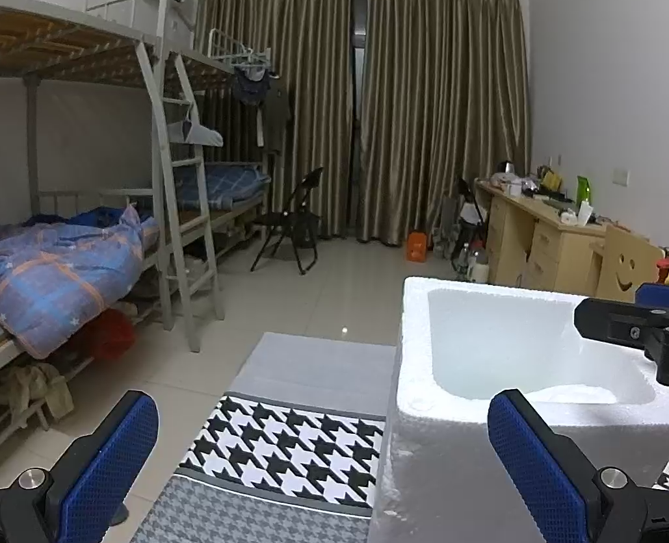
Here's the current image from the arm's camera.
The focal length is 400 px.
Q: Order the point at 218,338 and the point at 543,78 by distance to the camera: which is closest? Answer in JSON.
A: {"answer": "point at 218,338"}
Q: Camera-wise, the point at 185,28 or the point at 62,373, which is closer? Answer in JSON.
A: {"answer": "point at 62,373"}
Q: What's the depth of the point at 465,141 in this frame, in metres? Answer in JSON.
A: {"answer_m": 3.51}
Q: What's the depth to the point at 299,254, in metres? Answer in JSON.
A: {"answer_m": 3.35}
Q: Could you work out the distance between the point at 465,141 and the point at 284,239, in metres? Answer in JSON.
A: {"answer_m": 1.94}
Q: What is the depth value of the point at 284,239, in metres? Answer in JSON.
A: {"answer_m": 3.65}
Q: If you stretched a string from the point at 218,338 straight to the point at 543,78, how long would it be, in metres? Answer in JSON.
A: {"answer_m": 3.39}
